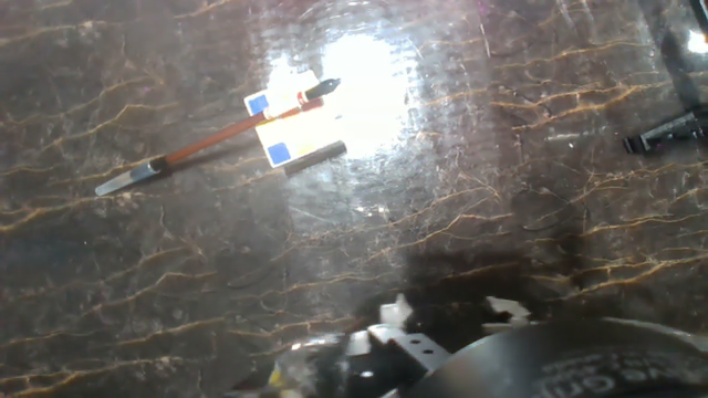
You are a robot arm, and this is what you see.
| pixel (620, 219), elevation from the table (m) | 0.00 |
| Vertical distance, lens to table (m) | 0.42 |
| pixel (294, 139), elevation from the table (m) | 0.06 |
